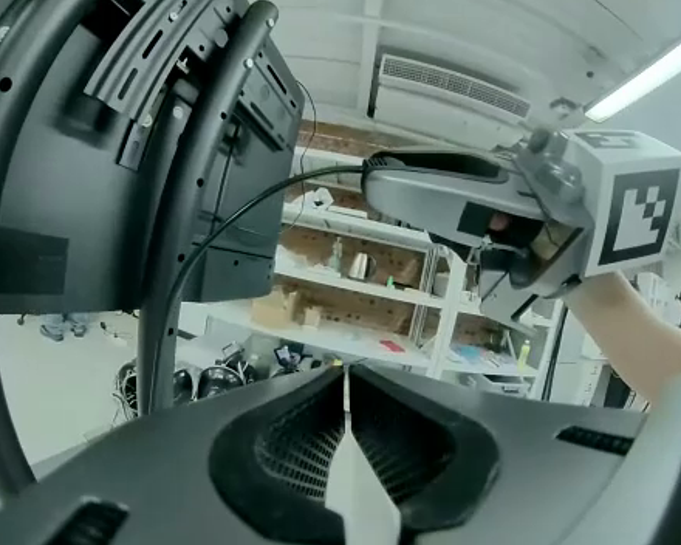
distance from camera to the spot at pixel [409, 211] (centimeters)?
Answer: 12.6 centimeters from the camera.
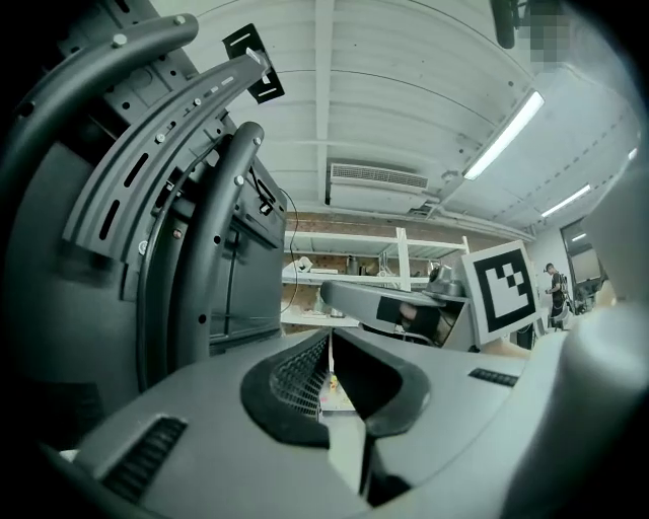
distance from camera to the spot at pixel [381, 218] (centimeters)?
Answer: 244.4 centimeters from the camera.
